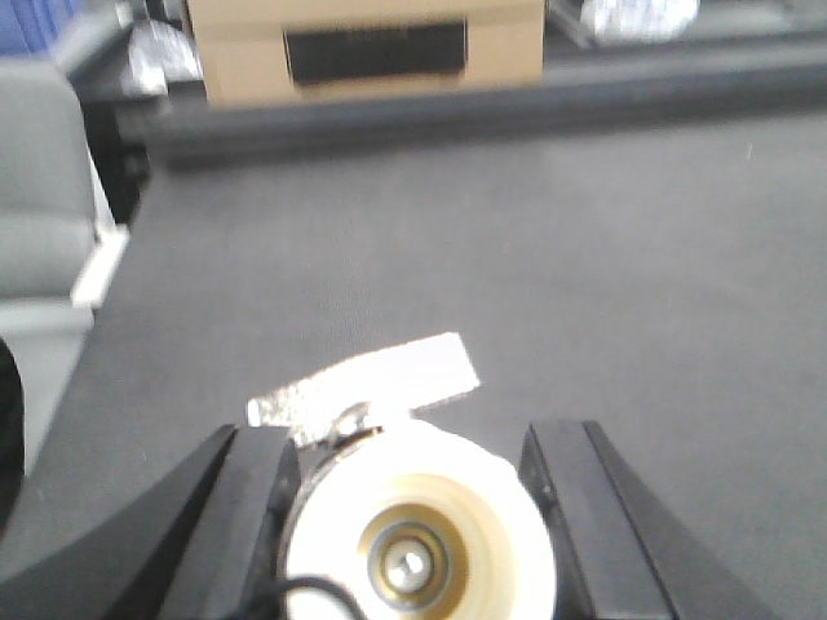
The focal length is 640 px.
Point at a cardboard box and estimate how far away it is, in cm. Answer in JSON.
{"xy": [268, 52], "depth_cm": 83.6}
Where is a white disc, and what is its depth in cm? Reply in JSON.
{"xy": [415, 490], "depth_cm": 10.2}
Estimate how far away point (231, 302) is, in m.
0.641
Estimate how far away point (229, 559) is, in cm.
8.2
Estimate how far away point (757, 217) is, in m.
0.732
